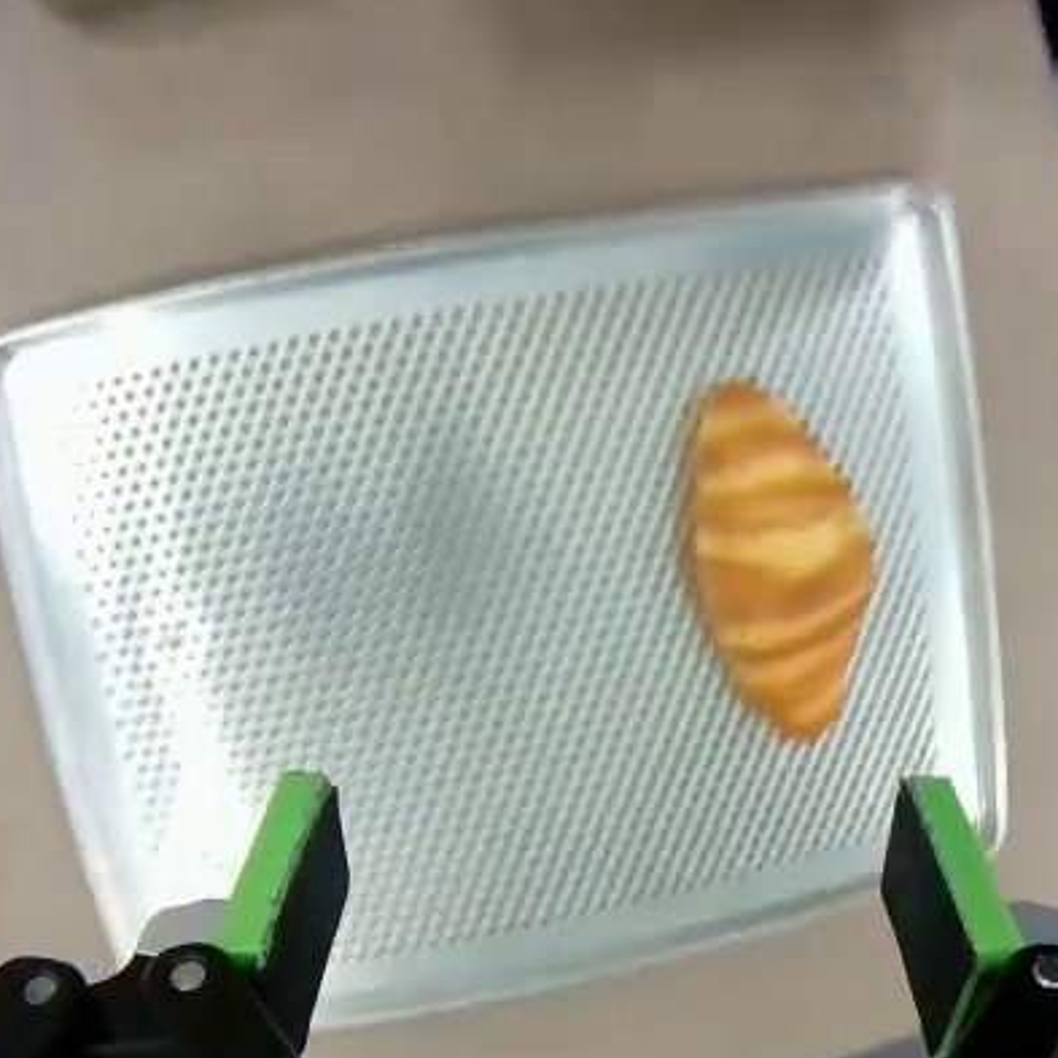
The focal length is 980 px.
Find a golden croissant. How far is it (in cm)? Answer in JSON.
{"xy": [782, 547], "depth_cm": 35.2}
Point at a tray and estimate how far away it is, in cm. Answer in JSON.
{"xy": [337, 518], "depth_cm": 36.9}
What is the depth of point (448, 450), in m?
0.374
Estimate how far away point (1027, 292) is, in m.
0.415
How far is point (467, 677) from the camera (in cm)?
38.4
